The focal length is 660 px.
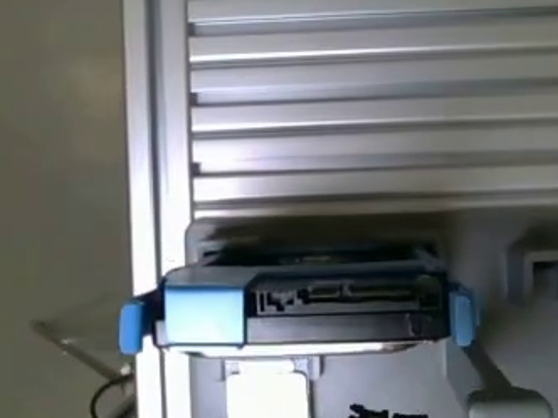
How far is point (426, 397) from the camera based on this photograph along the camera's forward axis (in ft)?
1.194

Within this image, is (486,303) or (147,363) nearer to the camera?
(486,303)

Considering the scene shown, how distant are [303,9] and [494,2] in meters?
0.108

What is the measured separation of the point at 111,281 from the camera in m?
1.267

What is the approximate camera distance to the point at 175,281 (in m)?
0.231

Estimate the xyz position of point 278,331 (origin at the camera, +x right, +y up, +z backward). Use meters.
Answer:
(0.000, -0.041, -0.222)

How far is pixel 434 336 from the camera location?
216 mm

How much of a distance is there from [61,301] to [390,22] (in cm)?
106.7

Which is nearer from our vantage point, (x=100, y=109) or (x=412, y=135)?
(x=412, y=135)

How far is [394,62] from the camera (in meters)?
0.367

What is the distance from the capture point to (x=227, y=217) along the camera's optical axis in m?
0.380

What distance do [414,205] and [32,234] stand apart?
3.503ft

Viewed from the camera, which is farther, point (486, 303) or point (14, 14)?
point (14, 14)

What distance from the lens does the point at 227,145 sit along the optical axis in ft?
1.247

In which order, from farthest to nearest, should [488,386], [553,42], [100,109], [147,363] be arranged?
[100,109] > [147,363] > [553,42] > [488,386]

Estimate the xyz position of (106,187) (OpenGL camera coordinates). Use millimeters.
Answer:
(-319, 42, -1264)

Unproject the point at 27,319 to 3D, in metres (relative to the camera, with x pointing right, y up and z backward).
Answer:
(-0.472, -0.209, -1.295)

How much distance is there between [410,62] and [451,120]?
0.039 meters

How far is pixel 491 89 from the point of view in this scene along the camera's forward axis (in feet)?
1.183

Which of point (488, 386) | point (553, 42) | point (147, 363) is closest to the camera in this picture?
point (488, 386)

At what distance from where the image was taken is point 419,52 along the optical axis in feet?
1.197

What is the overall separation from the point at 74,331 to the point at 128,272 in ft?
0.503

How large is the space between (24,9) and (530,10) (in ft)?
3.760
